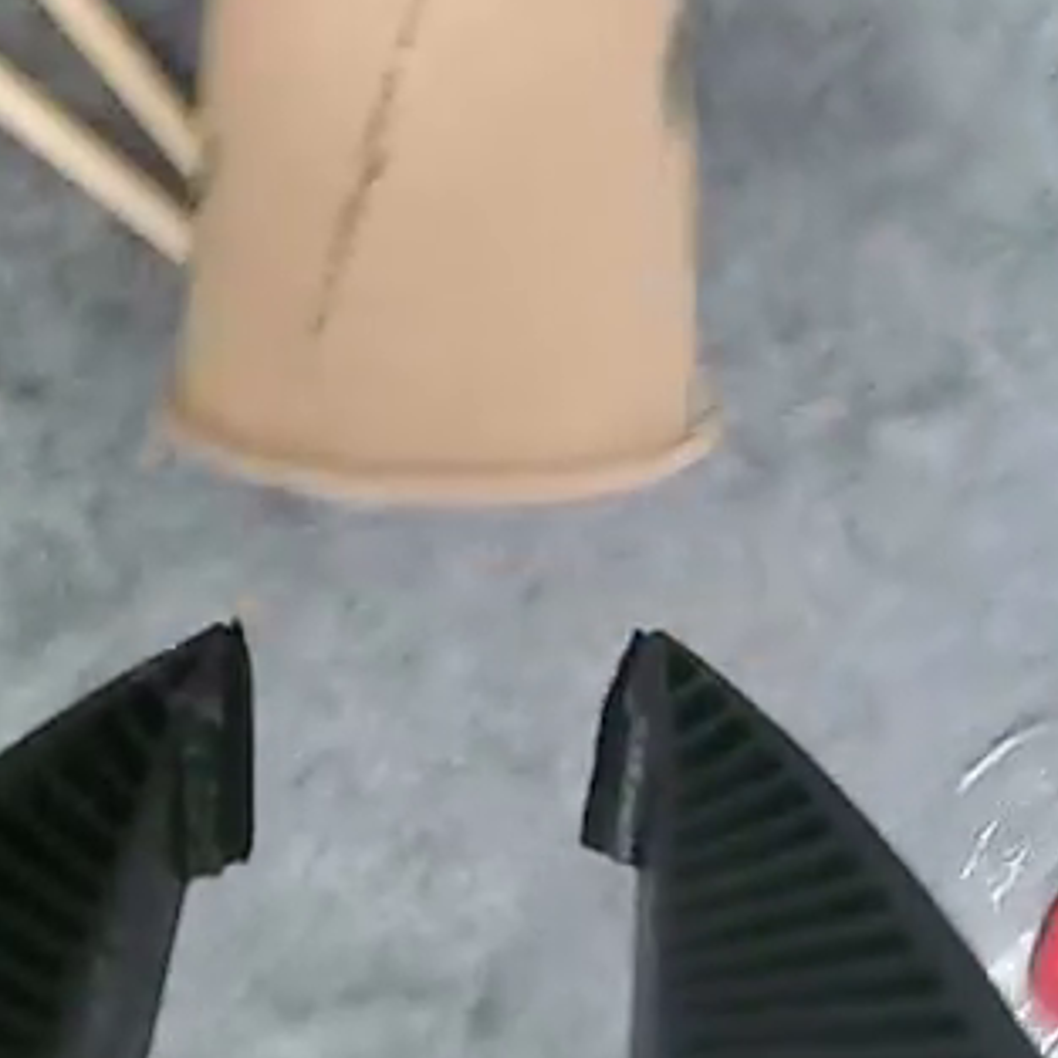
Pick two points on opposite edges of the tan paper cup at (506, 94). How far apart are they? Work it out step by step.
True size ≈ 5.9 cm
Opposite edges: (201, 94), (691, 94)
Size in the image = 691 − 201 = 490 px
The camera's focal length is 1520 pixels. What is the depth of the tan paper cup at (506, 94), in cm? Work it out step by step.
Depth = focal length × true size / size in the image = 1520 × 5.9 / 490 = 18.3 cm
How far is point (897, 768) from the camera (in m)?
0.333
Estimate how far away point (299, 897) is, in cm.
28.4
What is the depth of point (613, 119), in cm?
17.4
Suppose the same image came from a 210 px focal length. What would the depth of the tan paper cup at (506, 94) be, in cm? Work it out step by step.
Depth = focal length × true size / size in the image = 210 × 5.9 / 490 = 2.5 cm
